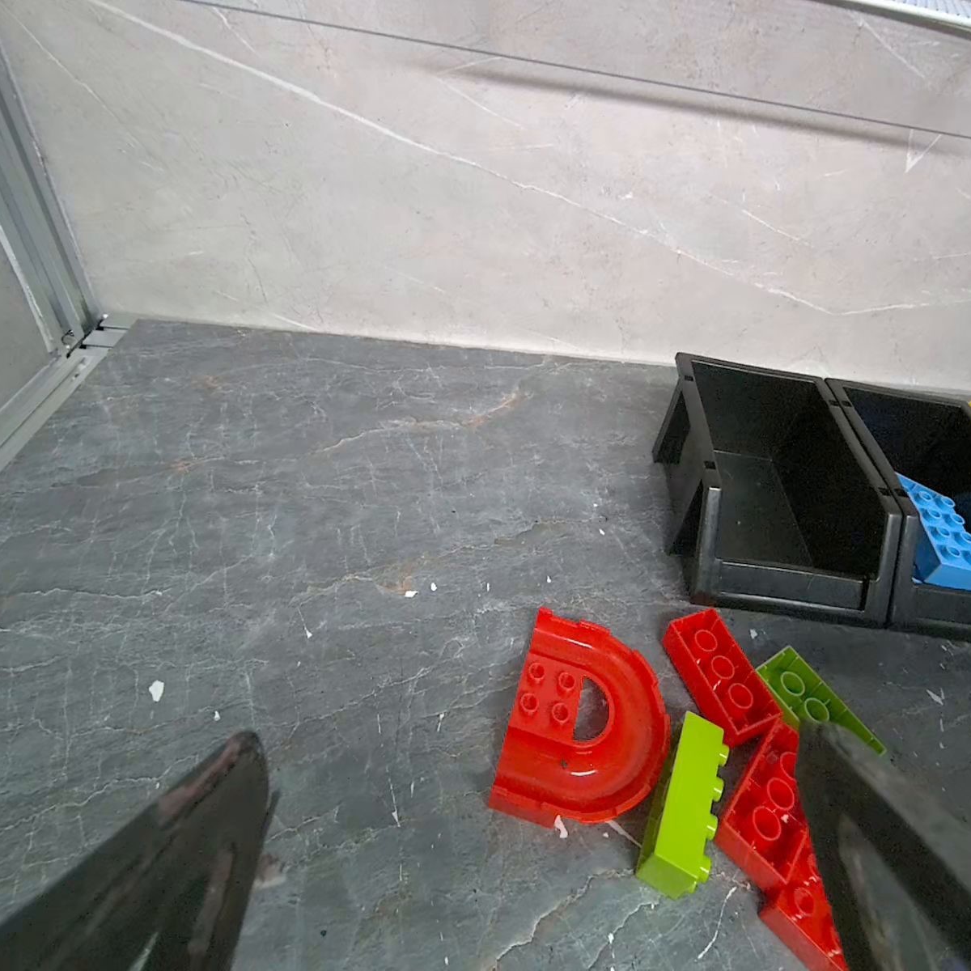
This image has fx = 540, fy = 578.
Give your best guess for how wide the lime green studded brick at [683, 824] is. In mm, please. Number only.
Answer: 25
